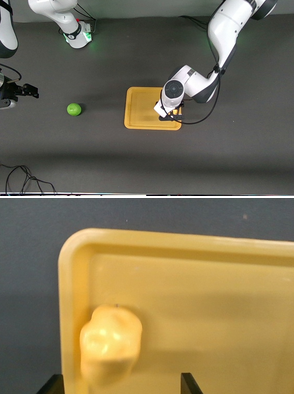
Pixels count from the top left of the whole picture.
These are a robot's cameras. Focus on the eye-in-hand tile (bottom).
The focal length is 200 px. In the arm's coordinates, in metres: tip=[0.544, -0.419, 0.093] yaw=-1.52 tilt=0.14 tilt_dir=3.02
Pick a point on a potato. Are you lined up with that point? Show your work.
Potato: at (111, 342)
Going straight down, the gripper lands at: (126, 359)
Gap right in the image: about -0.015 m
Gap up in the image: about 0.021 m
Image right, in the arm's axes = (cos(yaw), sin(yaw)) = (cos(-1.52), sin(-1.52)) = (0.051, -0.999)
Image up, in the arm's axes = (-sin(yaw), cos(yaw)) = (0.999, 0.051)
Move = gap right * image right + gap up * image up = -0.015 * (0.051, -0.999) + 0.021 * (0.999, 0.051) = (0.020, 0.016) m
New position = tip + move = (0.544, -0.419) + (0.020, 0.016) = (0.564, -0.403) m
Length of the move = sqrt(0.020^2 + 0.016^2) = 0.026 m
Lined up (within 0.02 m)? 0.026 >= 0.02, so no
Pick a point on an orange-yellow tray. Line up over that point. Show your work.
Orange-yellow tray: at (201, 287)
Going straight down, the gripper lands at: (126, 359)
Gap right in the image: about 0.086 m
Gap up in the image: about 0.070 m
Image right, in the arm's axes = (cos(yaw), sin(yaw)) = (cos(-1.52), sin(-1.52)) = (0.051, -0.999)
Image up, in the arm's axes = (-sin(yaw), cos(yaw)) = (0.999, 0.051)
Move = gap right * image right + gap up * image up = 0.086 * (0.051, -0.999) + 0.070 * (0.999, 0.051) = (0.074, -0.082) m
New position = tip + move = (0.544, -0.419) + (0.074, -0.082) = (0.618, -0.501) m
Length of the move = sqrt(0.074^2 + (-0.082)^2) = 0.110 m
Lined up to begin with (within 0.02 m)? 0.110 >= 0.02, so no
